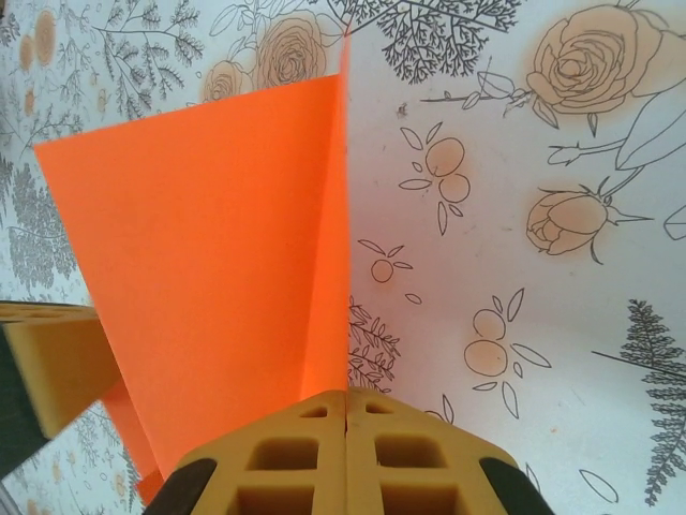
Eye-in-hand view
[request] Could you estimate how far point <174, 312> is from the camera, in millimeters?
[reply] ~110 millimeters
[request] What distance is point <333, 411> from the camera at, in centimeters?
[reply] ~8.0 centimeters
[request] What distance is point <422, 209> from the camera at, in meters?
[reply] ~0.134 meters
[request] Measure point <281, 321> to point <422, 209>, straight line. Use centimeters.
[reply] ~5.6 centimeters
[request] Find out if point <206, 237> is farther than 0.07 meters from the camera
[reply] Yes
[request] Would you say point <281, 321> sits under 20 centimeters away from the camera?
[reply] Yes
